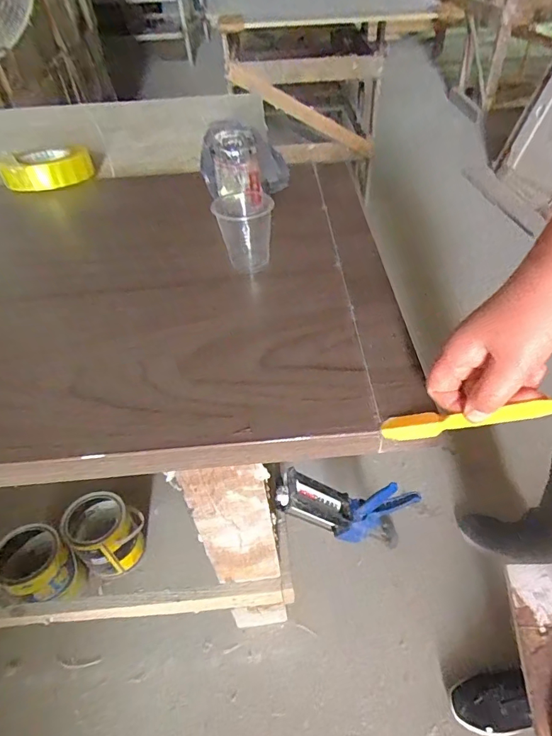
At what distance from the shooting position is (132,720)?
85.8 cm

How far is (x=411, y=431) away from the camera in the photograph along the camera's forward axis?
345 mm

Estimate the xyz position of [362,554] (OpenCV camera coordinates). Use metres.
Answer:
(0.214, 0.464, 1.073)

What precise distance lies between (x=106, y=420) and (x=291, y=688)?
0.814 meters

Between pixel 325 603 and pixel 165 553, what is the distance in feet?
1.338

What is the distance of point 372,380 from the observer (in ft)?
1.284

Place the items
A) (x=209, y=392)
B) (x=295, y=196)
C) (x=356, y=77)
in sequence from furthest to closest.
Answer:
(x=356, y=77), (x=295, y=196), (x=209, y=392)

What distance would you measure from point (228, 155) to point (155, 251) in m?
0.143

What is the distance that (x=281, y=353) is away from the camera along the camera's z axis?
1.383ft

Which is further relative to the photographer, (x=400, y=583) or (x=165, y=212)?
(x=400, y=583)

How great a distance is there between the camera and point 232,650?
0.933m

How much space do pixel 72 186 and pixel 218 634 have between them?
0.892m

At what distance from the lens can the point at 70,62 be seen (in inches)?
96.09

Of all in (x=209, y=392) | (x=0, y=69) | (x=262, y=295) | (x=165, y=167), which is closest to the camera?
(x=209, y=392)

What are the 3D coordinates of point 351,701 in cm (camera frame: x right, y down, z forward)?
(15.3, 67.9, 85.1)

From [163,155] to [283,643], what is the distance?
976 millimetres

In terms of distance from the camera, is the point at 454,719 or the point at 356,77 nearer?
the point at 454,719

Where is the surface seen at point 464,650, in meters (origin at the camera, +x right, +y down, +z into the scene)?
(0.398, 0.596, 0.877)

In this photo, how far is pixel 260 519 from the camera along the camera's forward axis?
668 millimetres

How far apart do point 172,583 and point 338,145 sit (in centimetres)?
231.1

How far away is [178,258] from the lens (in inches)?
21.90

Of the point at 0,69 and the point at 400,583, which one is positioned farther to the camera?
the point at 0,69

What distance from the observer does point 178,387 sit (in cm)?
40.1
